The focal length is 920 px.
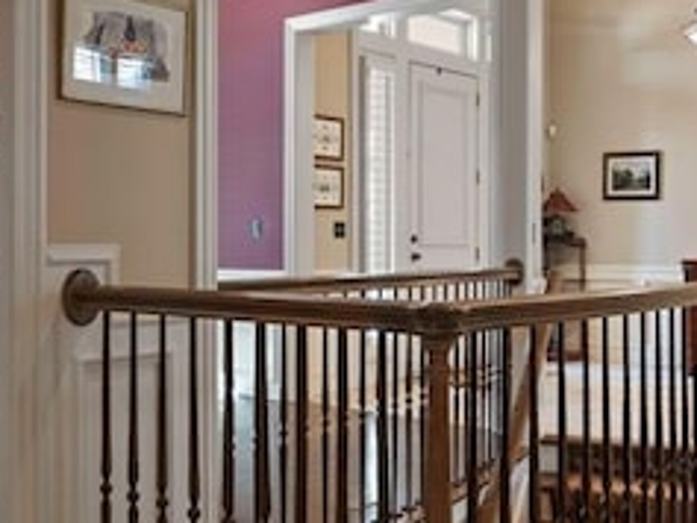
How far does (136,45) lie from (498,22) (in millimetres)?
2819

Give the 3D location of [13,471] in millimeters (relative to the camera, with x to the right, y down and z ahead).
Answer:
(-802, 505, 2303)

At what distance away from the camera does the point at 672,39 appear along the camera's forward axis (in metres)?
7.09

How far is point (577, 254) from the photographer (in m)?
7.61

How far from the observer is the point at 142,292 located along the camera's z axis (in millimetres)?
2244

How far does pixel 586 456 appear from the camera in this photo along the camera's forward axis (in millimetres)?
2124

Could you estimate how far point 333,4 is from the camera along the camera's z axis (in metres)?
6.18

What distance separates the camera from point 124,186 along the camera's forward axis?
2494 millimetres

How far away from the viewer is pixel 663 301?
2379 millimetres

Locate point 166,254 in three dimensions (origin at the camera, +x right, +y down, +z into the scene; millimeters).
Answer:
(-495, -23, 2582)

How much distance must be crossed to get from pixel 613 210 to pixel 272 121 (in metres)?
2.93

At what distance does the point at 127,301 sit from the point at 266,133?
14.4ft

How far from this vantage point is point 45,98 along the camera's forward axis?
2.30 meters

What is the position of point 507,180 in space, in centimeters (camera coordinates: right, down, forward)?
(83, -42, 472)

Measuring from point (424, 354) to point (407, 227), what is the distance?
210 inches

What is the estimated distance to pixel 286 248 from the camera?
6442mm
